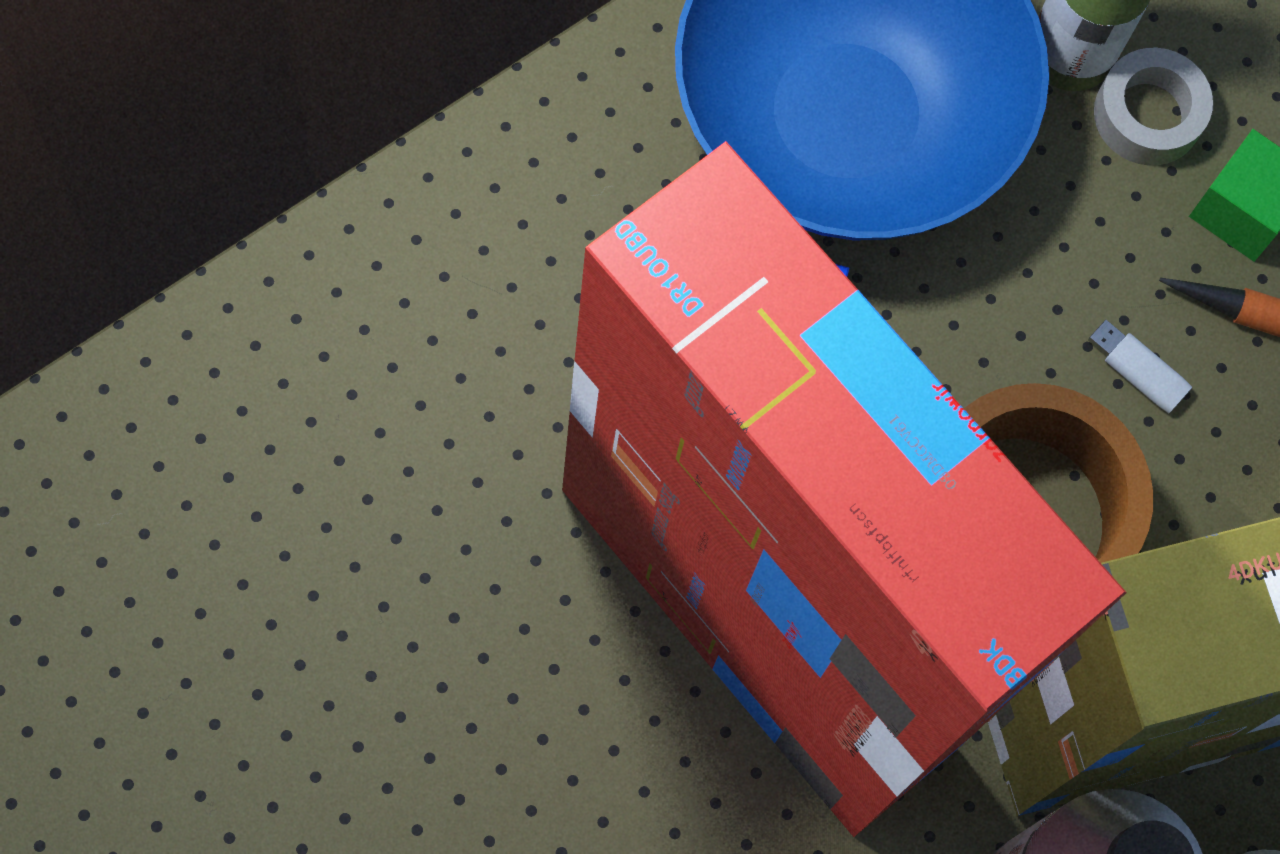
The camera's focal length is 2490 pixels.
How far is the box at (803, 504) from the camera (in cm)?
81.5
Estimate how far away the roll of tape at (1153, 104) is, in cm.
119.2
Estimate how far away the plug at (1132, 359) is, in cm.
111.9
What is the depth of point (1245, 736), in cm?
100.0
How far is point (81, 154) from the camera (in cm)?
137.9
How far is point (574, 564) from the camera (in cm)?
109.8
